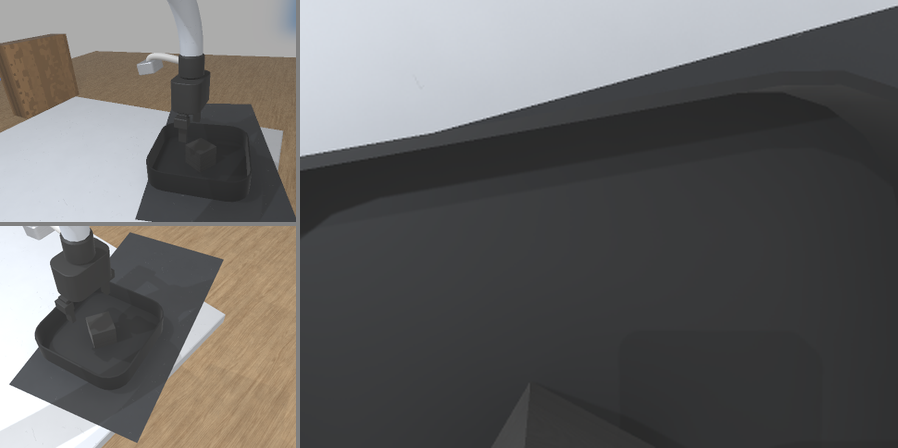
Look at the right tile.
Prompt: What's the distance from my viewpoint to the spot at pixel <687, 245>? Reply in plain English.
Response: I'd say 21.0 cm.

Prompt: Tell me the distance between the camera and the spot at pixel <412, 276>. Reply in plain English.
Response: Estimated at 20.6 cm.

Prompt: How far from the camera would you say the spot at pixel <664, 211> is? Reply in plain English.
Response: I'd say 20.8 cm.

